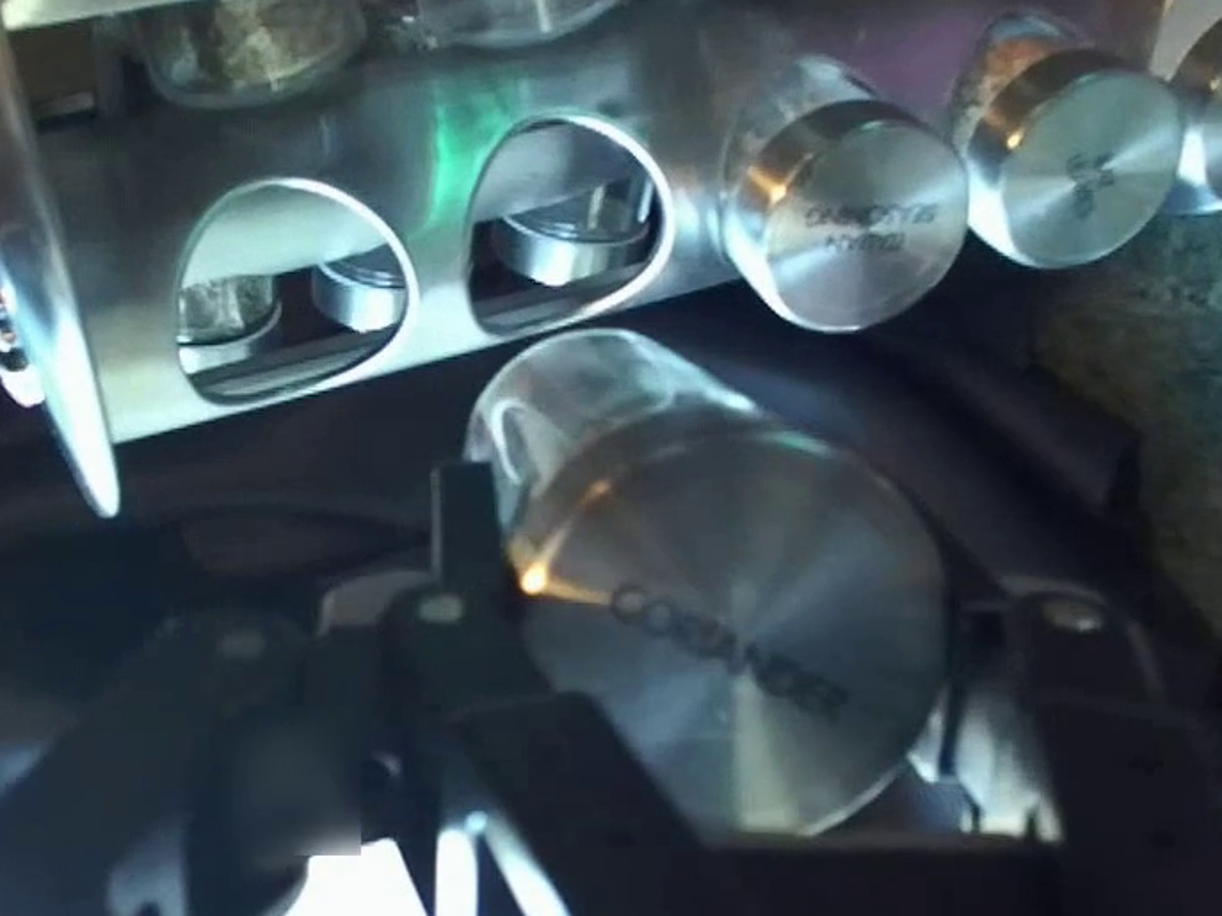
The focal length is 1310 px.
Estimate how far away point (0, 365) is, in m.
0.28
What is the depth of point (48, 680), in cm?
41.6
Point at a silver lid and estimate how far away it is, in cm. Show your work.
Position in the image: (845, 216)
Opposite edges: (756, 292), (939, 139)
Apparent size = sqrt((939 - 756)^2 + (292 - 139)^2) = 239 px
True size ≈ 4.4 cm
Distance from the camera = focal length * true size / apparent size = 1310 * 4.4 / 239 = 24.1 cm
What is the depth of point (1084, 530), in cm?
44.4
